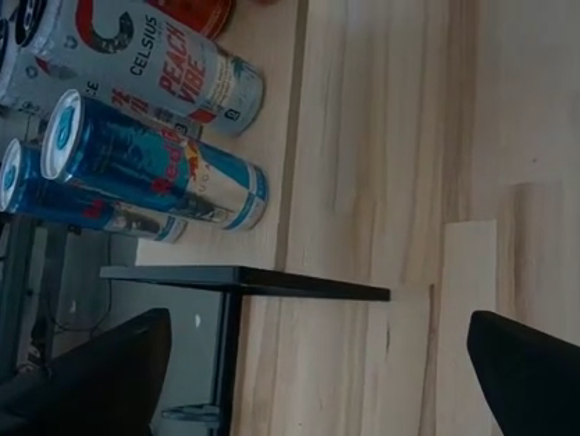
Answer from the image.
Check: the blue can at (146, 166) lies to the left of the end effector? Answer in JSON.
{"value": true}

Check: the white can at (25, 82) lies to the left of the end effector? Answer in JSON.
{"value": true}

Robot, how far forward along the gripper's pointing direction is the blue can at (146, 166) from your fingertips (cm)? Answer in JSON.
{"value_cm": 15.5}

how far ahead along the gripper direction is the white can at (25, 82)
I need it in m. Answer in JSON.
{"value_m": 0.209}

